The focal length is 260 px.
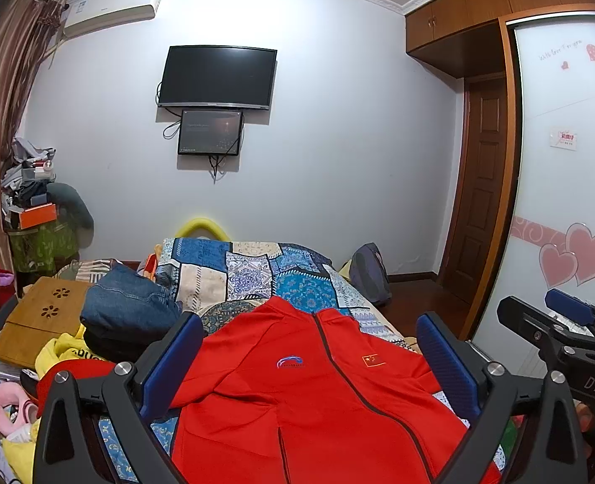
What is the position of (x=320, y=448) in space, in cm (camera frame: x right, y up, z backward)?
(2.6, -26.6, -25.1)

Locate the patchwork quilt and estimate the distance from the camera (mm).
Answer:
[251,277], 893 mm

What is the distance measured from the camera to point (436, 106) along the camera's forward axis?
177.7 cm

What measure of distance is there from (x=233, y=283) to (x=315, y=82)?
142.2 centimetres

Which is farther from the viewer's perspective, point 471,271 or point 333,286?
point 471,271

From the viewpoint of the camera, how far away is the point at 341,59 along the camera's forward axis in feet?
4.858

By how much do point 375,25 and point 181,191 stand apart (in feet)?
6.371

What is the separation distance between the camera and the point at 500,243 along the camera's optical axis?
0.985 metres

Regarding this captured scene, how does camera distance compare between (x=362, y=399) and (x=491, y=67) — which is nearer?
(x=362, y=399)

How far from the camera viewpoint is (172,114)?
1343mm

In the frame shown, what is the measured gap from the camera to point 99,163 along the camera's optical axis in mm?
1279

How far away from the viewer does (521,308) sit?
10.2 cm

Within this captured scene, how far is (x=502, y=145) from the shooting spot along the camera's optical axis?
141.7cm

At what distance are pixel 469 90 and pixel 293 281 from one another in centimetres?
230.7

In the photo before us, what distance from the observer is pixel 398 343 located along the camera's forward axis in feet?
1.986

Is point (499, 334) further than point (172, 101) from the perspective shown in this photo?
No

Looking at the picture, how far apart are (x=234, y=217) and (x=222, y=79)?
2.971 feet

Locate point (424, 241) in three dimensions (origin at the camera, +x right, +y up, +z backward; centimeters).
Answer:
(116.2, 0.2, -216.3)
